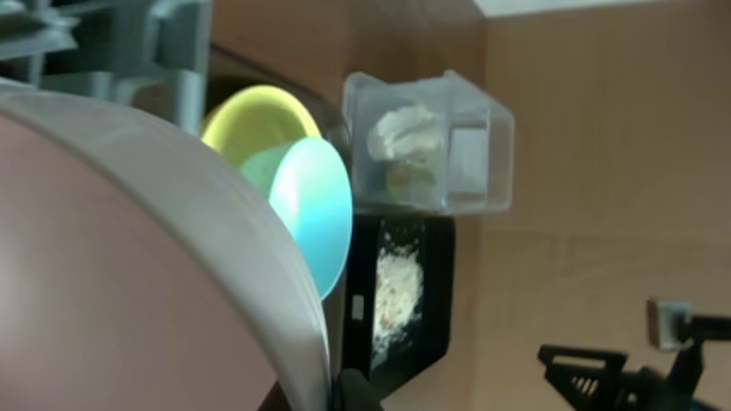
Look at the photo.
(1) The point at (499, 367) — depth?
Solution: About 43.0 in.
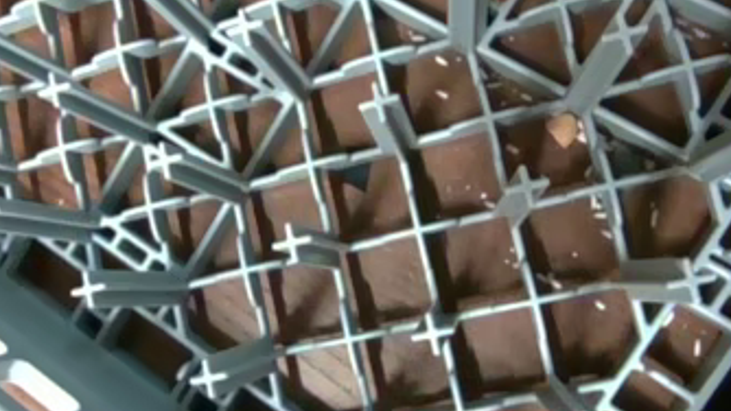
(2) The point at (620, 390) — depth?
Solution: About 11.6 in.
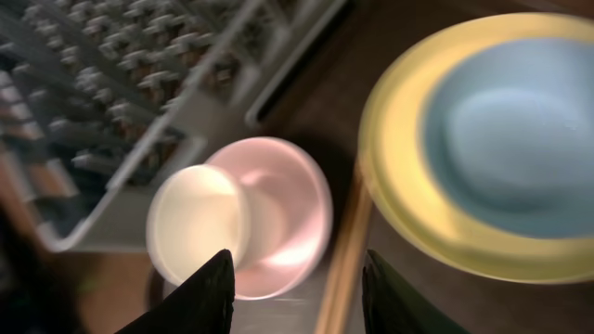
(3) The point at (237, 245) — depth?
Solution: About 7.1 in.
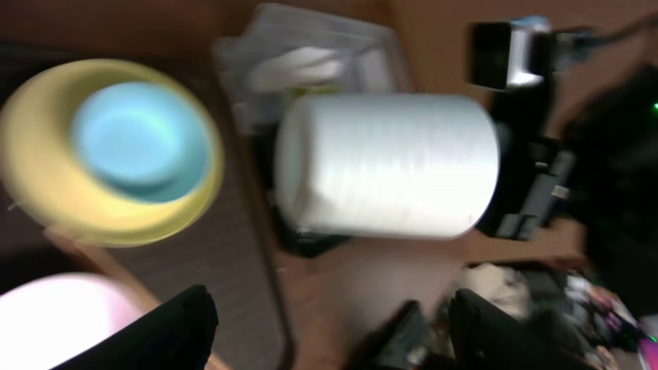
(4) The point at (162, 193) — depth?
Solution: About 13.6 in.
